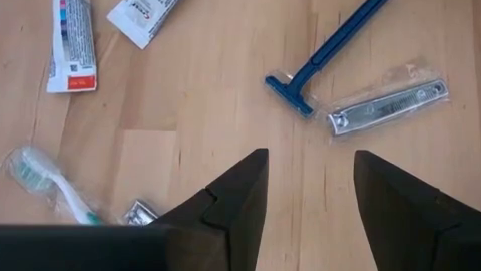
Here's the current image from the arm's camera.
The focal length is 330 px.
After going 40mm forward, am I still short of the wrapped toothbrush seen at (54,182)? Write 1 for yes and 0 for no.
1
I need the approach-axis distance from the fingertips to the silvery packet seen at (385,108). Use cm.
9.5cm or so.
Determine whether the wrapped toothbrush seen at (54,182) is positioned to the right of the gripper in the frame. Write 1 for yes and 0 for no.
0
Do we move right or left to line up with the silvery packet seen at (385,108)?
The silvery packet seen at (385,108)? right.
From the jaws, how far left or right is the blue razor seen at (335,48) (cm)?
About 2.1cm to the right.
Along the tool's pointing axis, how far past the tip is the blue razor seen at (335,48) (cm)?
I'd say 11.8cm.
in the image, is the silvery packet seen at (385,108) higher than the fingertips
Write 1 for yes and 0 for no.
1.
